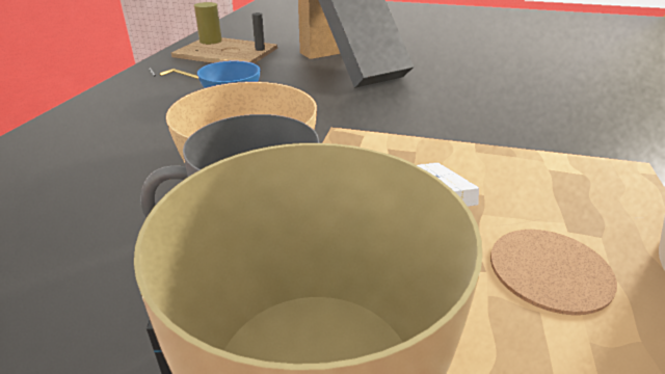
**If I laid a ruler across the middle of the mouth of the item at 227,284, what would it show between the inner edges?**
Around 16 centimeters.

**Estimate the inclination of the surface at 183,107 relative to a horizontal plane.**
Around 84°.

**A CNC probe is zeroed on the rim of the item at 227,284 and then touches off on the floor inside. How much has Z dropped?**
Around 12 centimeters.

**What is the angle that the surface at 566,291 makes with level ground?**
Around 0°.

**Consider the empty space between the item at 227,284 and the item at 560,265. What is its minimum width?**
Around 10 centimeters.

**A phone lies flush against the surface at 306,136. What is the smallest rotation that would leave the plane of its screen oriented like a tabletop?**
Around 90°.

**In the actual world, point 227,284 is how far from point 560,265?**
Around 26 centimeters.

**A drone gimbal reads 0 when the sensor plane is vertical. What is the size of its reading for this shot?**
Around 34°.

